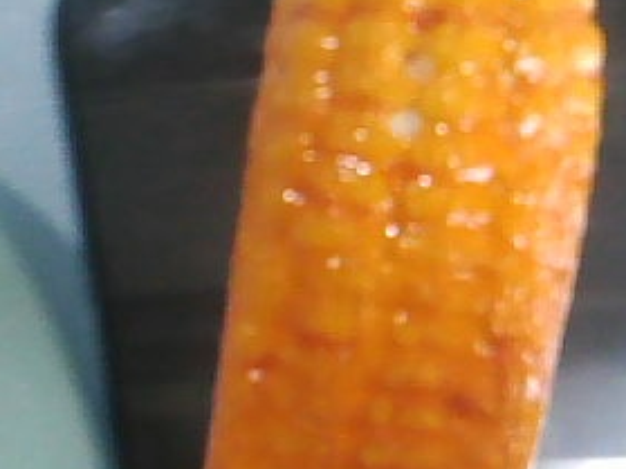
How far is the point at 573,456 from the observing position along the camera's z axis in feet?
0.515

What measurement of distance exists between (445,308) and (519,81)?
22mm

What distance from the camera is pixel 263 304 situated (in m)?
0.105

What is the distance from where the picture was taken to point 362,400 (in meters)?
0.101

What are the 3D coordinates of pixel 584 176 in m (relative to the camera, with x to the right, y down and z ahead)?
(0.027, -0.006, 0.109)

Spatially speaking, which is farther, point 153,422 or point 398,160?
point 153,422

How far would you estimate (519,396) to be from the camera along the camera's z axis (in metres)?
0.105

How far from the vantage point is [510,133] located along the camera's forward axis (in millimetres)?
101

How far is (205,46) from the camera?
0.156 m

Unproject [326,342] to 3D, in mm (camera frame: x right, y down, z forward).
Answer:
(1, 10, 102)

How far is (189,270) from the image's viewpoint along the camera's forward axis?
159 millimetres

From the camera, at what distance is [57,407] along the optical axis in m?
0.176

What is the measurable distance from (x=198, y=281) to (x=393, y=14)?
68 mm

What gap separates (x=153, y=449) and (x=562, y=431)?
0.060 m

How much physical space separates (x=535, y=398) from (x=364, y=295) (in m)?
0.021

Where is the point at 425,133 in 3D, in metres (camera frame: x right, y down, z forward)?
(0.010, -0.009, 0.100)

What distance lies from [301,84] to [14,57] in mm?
107

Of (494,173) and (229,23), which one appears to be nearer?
(494,173)

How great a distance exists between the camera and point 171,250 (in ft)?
0.522

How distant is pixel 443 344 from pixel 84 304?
0.261ft

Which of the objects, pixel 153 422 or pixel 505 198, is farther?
pixel 153 422
